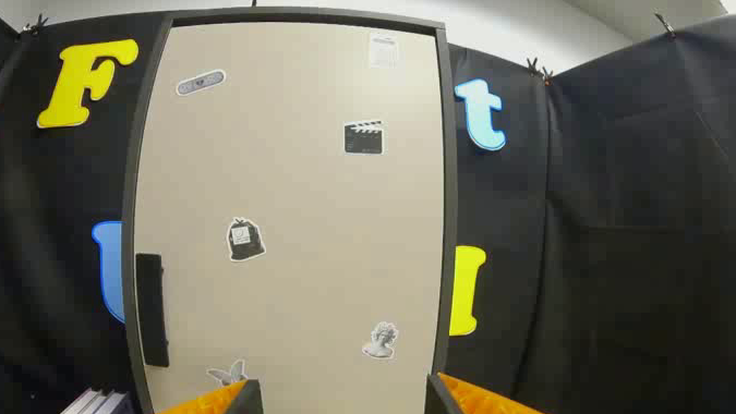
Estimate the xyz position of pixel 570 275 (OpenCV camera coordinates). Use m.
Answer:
(0.645, 0.233, 0.983)

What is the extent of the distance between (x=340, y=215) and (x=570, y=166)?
37.64 inches

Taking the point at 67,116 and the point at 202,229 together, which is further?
the point at 67,116

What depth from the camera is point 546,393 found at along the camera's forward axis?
921 mm

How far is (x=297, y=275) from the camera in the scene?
1.362 ft

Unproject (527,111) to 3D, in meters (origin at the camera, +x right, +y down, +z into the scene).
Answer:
(0.614, -0.428, 1.242)

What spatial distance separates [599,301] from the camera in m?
0.85

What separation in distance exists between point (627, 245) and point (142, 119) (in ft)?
3.63

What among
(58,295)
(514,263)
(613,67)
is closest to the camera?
(58,295)

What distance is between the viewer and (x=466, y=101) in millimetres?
1189

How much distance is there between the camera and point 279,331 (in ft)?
1.32

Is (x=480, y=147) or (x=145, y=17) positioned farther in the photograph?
(x=480, y=147)

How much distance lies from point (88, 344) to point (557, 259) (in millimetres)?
1421

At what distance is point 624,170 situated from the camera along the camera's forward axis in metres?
0.82

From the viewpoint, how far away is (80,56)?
2.345 ft

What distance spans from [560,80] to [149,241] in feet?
4.37

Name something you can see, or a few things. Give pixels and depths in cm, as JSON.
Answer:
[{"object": "shoe cabinet", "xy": [292, 259], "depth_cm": 41.6}, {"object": "dark vertical handle", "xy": [152, 311], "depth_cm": 35.7}]

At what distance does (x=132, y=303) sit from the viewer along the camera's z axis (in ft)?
1.15
